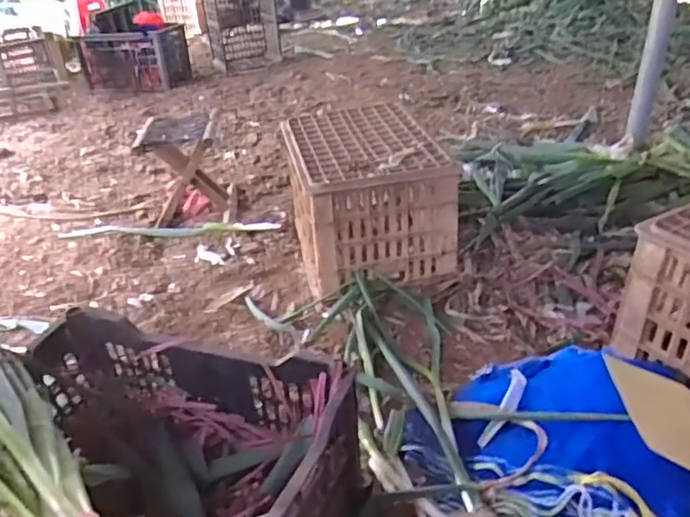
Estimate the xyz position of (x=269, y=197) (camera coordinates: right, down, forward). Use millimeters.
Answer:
(-231, -188, 1805)

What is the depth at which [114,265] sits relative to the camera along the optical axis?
151.6cm

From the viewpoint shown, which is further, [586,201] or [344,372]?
[586,201]

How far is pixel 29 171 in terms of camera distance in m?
2.114

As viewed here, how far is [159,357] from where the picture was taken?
0.877 meters

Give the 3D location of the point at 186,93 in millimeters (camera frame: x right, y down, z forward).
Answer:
(-750, -782, 2781)

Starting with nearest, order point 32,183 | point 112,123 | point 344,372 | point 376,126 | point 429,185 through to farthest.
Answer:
point 344,372 < point 429,185 < point 376,126 < point 32,183 < point 112,123

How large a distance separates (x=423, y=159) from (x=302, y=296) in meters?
0.417

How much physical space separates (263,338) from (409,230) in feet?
1.264

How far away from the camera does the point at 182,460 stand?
2.719 ft

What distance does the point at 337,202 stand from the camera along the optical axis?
3.921 feet

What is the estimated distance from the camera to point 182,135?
163.6 cm

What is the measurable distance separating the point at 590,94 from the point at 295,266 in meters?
1.658

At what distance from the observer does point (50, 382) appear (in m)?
0.851

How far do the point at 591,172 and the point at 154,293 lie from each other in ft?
3.877

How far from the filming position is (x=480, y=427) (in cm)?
96.3

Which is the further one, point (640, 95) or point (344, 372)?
point (640, 95)

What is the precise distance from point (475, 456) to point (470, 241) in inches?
26.04

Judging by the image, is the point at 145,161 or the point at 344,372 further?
the point at 145,161

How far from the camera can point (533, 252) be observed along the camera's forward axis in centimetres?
142.8

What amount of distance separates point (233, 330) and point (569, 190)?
94.2 cm

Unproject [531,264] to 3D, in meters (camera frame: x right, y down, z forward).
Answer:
(0.441, 0.013, 1.372)

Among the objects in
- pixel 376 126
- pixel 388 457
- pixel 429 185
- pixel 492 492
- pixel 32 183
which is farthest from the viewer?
pixel 32 183
